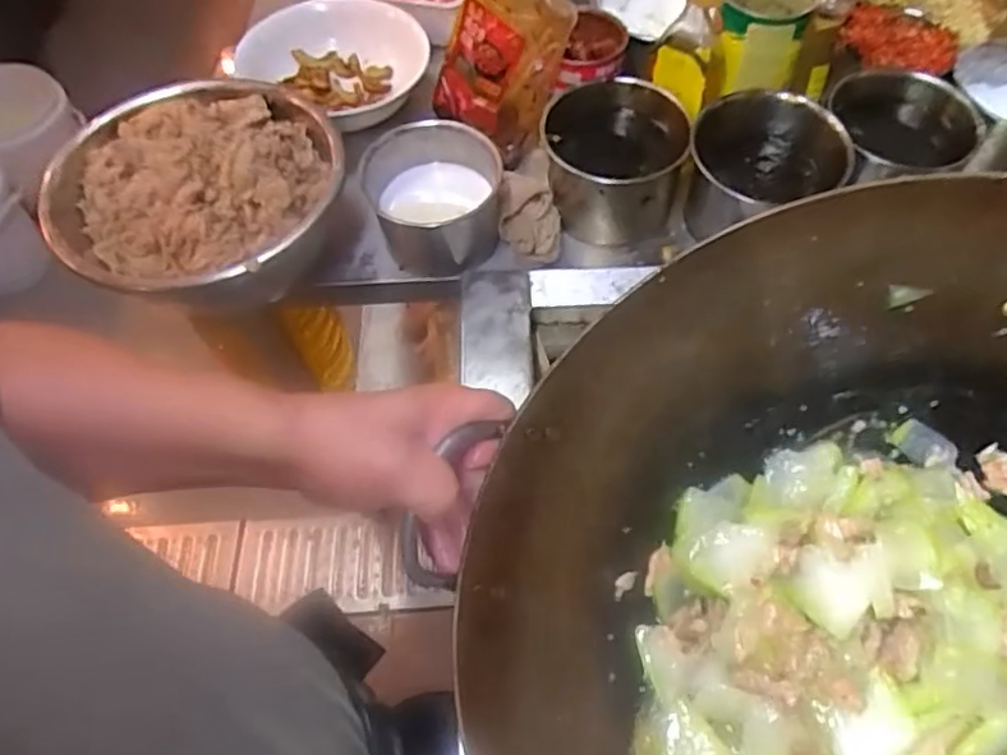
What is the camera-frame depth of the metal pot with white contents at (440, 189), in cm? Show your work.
Edge pixels: (432, 119), (431, 277)
True size across the line of sight ≈ 16.2 cm
Size in pixels = √((432 − 431)² + (277 − 119)²) = 158 px
Focal length ≈ 720 px
Depth = focal length × true size / size in pixels = 720 × 16.2 / 158 = 73.8 cm
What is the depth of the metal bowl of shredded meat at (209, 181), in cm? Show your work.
Edge pixels: (37, 196), (340, 194)
True size across the line of sight ≈ 29.1 cm
Size in pixels = √((340 − 37)² + (196 − 194)²) = 303 px
Depth = focal length × true size / size in pixels = 720 × 29.1 / 303 = 69.1 cm
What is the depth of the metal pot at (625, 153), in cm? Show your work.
Edge pixels: (616, 77), (616, 250)
True size across the line of sight ≈ 18.4 cm
Size in pixels = 250 − 77 = 173 px
Depth = focal length × true size / size in pixels = 720 × 18.4 / 173 = 76.6 cm
